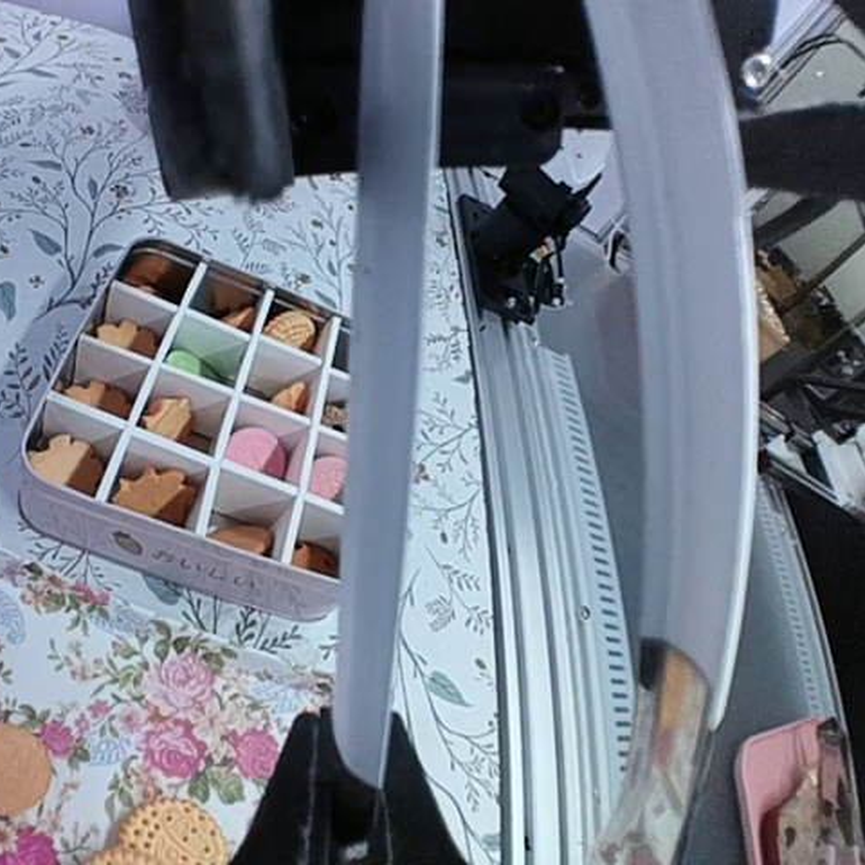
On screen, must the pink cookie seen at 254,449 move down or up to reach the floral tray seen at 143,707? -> Down
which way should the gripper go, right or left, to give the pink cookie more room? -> Right
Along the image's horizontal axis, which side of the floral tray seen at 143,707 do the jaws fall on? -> Right
